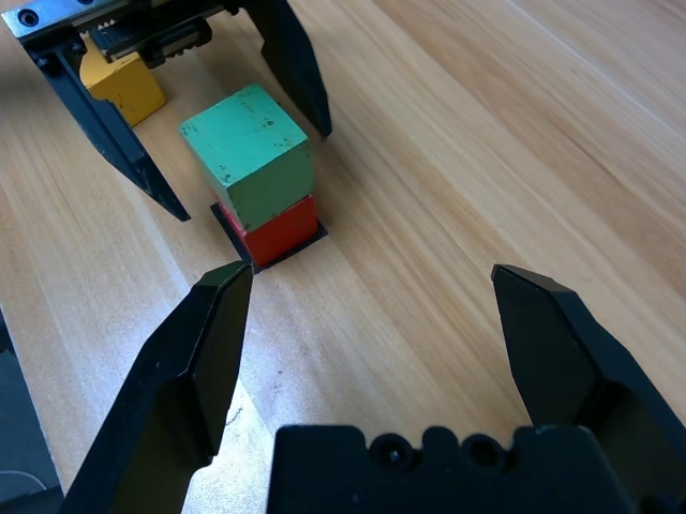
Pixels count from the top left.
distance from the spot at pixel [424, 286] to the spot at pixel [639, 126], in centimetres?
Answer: 18 cm
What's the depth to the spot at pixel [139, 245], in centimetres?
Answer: 24 cm
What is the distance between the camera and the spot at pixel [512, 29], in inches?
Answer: 12 in
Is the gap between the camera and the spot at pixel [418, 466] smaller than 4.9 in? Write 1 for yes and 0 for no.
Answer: 1
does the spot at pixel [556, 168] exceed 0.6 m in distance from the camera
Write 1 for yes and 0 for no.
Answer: 0
